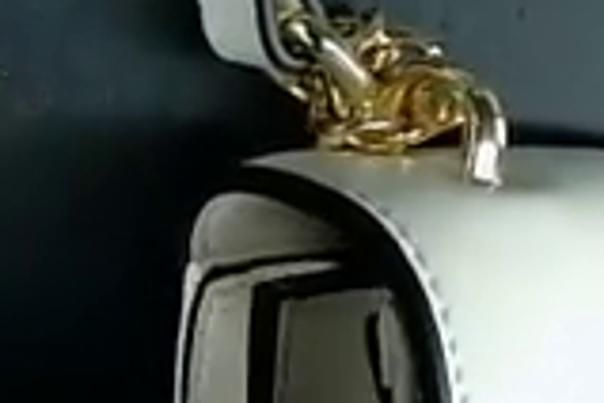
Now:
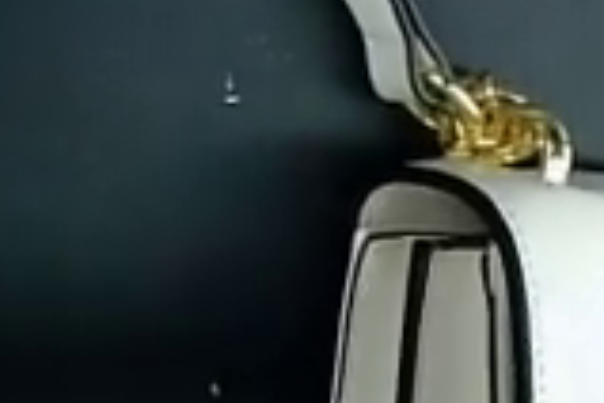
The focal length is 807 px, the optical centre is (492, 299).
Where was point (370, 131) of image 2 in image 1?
[209, 102]
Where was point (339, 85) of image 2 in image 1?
[157, 36]
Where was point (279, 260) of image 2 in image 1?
[76, 302]
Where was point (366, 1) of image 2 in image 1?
out of view
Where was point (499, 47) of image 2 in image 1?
out of view
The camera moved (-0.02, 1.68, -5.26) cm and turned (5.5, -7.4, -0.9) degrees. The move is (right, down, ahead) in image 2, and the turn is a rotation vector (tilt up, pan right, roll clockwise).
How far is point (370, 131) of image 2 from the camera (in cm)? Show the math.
Match in image 1: (209, 102)
Lens distortion: too large to triangulate
Depth by eye ≈ 16.3 cm
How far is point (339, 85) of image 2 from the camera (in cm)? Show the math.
Match in image 1: (157, 36)
Lens distortion: too large to triangulate
Depth by eye ≈ 15.5 cm
